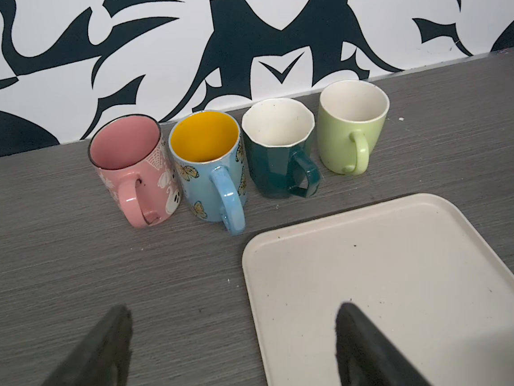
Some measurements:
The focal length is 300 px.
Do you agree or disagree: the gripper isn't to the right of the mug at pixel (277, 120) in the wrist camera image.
Agree.

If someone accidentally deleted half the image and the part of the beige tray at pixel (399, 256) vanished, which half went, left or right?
Right.

